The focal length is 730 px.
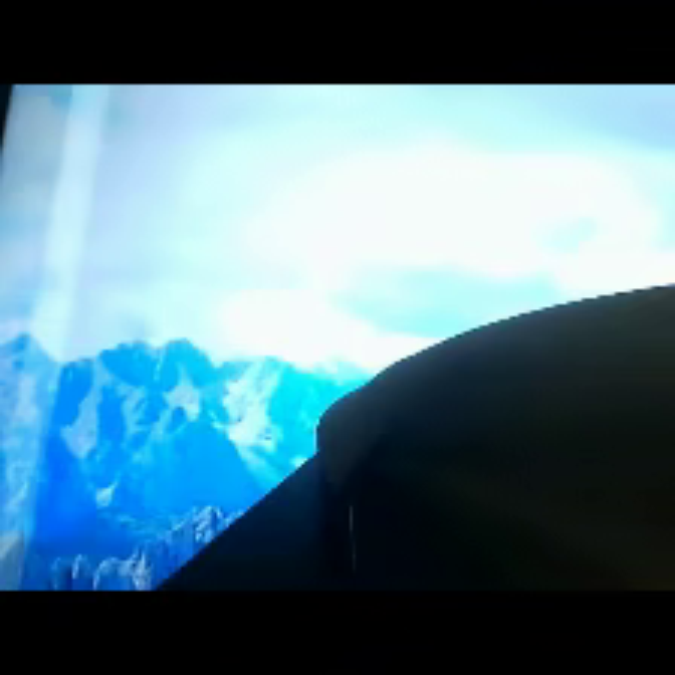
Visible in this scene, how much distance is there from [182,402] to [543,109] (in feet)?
0.87

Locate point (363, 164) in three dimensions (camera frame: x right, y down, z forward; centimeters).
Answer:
(2.8, -10.9, 42.2)

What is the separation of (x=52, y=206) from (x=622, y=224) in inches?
14.08

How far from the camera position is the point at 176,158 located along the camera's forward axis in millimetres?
464

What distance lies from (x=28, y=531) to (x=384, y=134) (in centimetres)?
33.1

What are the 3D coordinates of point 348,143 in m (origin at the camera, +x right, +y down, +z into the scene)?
(0.019, -0.123, 0.426)

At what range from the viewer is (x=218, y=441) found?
0.43 metres

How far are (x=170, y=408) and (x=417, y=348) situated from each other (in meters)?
0.16

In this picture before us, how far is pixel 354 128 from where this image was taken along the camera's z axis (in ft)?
1.40

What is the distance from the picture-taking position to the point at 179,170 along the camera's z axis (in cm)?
46.3

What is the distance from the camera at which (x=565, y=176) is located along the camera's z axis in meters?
0.38

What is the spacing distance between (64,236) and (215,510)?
21.1 centimetres

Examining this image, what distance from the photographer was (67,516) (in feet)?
1.50

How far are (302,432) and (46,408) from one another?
0.579 ft

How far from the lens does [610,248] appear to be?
1.220ft

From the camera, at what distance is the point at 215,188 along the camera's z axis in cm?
45.2

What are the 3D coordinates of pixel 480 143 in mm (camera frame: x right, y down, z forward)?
(91, -115, 400)

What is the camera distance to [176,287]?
45.3 centimetres
